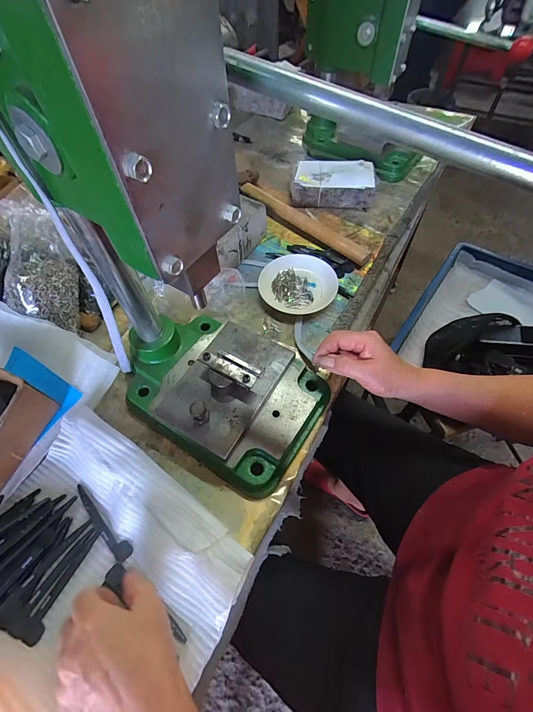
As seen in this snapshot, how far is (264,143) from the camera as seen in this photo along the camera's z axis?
28.74 inches

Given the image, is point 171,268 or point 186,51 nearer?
point 186,51

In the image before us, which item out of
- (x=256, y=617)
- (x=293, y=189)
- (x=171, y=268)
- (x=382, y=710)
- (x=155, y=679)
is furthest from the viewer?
(x=293, y=189)

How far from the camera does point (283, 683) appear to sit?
35.2 centimetres

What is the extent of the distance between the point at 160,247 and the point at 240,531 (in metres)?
0.295

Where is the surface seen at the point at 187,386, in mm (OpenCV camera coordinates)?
(-91, 35, 387)

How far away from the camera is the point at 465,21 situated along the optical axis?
1.115 m

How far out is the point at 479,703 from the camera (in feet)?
0.653

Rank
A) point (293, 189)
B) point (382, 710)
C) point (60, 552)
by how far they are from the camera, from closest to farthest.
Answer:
1. point (382, 710)
2. point (60, 552)
3. point (293, 189)

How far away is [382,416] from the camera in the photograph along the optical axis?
0.495 metres

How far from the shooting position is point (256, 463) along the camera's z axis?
1.186ft

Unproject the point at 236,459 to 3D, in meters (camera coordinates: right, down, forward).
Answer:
(-0.031, 0.109, 0.352)

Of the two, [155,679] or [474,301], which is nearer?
[155,679]

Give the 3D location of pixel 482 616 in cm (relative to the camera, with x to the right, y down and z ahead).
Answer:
(14.6, 17.6, 22.7)

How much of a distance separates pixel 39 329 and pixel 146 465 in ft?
0.771

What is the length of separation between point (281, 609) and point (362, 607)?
9.0cm

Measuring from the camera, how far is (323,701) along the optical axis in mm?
333

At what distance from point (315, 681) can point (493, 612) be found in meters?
0.230

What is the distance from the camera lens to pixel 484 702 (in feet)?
0.643

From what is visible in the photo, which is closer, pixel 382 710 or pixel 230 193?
pixel 230 193

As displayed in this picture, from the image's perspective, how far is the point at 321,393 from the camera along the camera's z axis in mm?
401

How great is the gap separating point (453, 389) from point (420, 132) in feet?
0.870

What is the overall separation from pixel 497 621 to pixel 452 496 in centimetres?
16.8
